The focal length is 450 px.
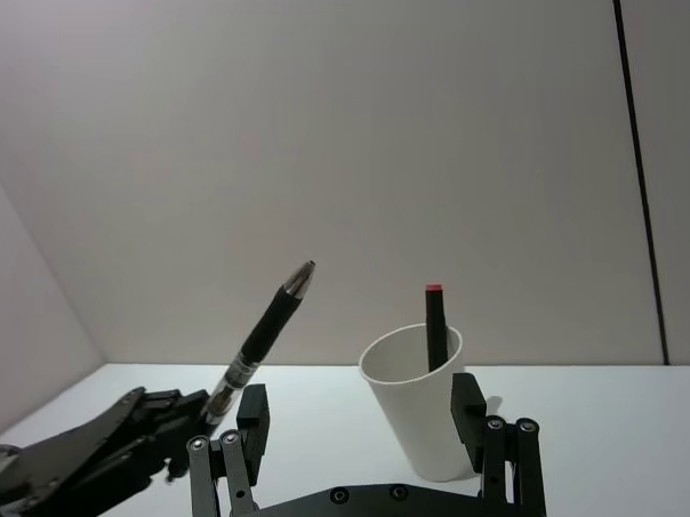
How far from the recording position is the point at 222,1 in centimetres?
44.7

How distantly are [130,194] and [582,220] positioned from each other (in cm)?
58.1

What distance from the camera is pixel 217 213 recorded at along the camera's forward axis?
591mm

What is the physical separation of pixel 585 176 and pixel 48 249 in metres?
0.901

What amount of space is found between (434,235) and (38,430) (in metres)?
0.708

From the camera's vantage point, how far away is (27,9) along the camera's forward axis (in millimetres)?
572

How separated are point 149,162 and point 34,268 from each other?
0.358 m

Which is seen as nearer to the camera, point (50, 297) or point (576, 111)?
point (576, 111)

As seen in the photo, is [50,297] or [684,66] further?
[50,297]

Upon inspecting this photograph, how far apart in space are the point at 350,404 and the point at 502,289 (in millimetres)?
216

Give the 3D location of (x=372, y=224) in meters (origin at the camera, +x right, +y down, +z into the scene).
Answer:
(0.031, -0.037, 0.489)

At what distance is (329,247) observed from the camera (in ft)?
1.744

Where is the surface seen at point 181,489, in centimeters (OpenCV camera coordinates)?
(-17.4, 24.5, 47.4)

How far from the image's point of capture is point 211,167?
1.831 ft

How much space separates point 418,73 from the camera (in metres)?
0.392

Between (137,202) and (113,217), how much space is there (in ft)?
0.251

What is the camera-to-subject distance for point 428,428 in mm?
345

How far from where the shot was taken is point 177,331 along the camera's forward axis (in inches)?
30.14

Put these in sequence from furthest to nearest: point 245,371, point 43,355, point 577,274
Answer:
point 43,355, point 577,274, point 245,371

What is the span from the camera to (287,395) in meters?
0.583

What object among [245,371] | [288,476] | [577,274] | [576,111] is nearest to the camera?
[245,371]

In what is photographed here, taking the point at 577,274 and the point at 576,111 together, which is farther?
the point at 577,274

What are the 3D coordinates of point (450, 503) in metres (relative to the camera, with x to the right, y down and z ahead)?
(0.026, 0.060, 0.109)
